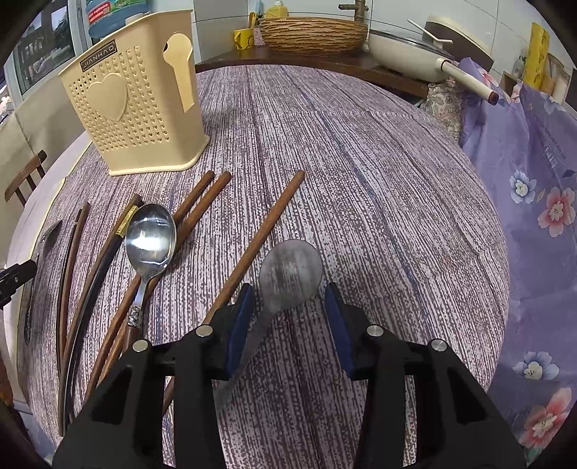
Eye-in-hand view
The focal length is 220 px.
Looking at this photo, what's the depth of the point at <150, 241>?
The depth is 121 mm.
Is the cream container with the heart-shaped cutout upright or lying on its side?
Upright
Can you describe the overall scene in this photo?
A table with a grey striped covering holds spoons, brown sticks and a cream container with heart-shaped cutouts. Black gripper fingers reach in from the bottom edge. A woven basket and a white pan sit in the background, with purple floral fabric on the right.
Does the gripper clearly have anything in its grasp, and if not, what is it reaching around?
No clear grasp; a grey round-headed utensil
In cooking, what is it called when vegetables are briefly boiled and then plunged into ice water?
Blanching
